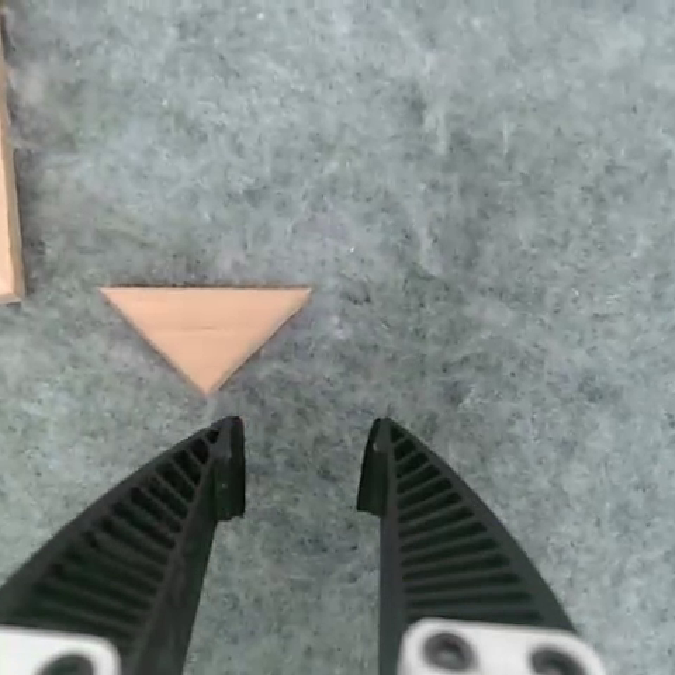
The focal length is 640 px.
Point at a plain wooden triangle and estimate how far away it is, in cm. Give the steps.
Position in the image: (206, 324)
Endpoints: (206, 287), (206, 393)
Span in the image = 393 - 287 = 106 px
Real span ≈ 2.5 cm
Depth = focal length · real span / span in the image = 640 · 2.5 / 106 = 15.1 cm
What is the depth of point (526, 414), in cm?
16.3
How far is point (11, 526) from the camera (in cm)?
14.1
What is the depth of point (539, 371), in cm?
16.5
